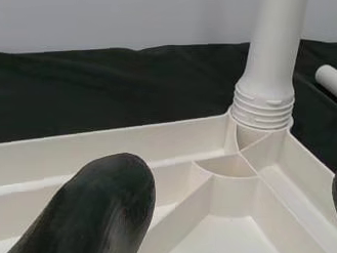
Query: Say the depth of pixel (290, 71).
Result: 30.9 cm.
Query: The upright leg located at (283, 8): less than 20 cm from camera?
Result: Nope.
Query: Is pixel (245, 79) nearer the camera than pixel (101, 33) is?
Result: Yep.
